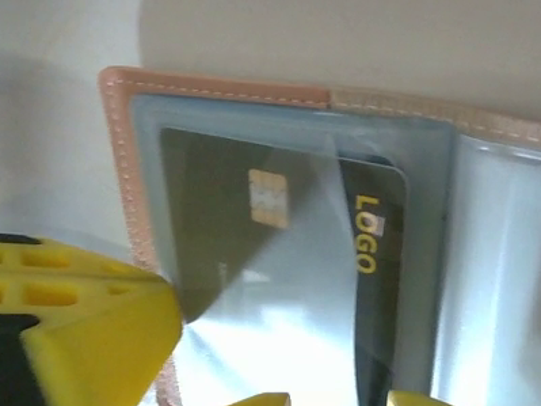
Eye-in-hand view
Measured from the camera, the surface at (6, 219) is 19 cm away.
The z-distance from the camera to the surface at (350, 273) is 10 cm.
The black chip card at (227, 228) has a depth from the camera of 11 cm.
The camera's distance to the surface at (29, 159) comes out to 17 cm.
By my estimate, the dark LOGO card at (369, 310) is 10 cm from the camera.
